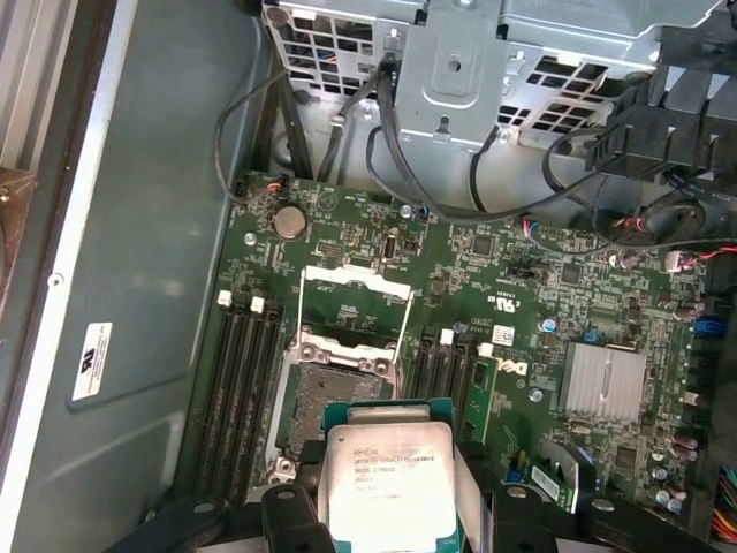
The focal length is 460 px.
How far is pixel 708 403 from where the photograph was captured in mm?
270

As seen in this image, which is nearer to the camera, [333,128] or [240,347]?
[240,347]

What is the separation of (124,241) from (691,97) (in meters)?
0.267

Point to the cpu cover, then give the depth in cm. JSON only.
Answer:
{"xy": [358, 302], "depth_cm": 28.9}

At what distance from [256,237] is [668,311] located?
26.5cm

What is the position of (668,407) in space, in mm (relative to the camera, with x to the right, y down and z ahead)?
(188, 78, 281)

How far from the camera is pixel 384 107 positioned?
0.739 ft

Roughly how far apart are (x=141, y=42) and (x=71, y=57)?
34 mm

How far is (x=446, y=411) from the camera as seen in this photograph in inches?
6.47

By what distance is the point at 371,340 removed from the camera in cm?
28.7

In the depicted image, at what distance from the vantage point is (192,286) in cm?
26.4

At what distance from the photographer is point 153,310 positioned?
8.81 inches

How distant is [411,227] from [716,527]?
0.818ft

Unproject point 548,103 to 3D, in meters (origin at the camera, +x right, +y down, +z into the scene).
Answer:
(0.107, -0.104, 0.264)

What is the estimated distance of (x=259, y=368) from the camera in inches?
11.25

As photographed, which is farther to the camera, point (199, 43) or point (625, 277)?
point (625, 277)

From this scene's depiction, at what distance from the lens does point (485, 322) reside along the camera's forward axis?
0.940ft

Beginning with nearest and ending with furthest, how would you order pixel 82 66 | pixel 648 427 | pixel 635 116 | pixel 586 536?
pixel 586 536
pixel 82 66
pixel 635 116
pixel 648 427
